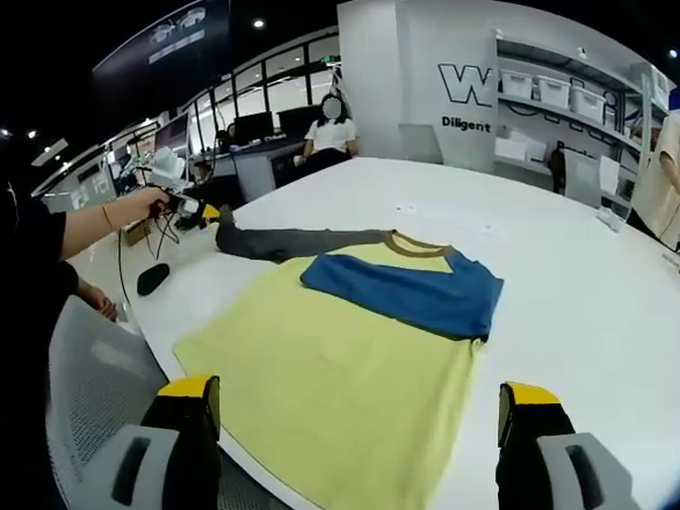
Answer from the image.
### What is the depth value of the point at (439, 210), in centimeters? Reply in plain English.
The point at (439, 210) sits 57.8 centimeters from the camera.

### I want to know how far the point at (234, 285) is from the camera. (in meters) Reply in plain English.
The range from the camera to the point at (234, 285) is 0.401 meters.

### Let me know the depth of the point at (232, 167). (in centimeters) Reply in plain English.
From where the picture was taken, the point at (232, 167) is about 234.3 centimeters away.

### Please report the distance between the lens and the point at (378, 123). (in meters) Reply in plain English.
The point at (378, 123) sits 2.294 meters from the camera.

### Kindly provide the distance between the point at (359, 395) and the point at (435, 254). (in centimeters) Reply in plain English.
Between the point at (359, 395) and the point at (435, 254), the distance is 27.7 centimeters.

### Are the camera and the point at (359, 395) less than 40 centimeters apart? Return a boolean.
True

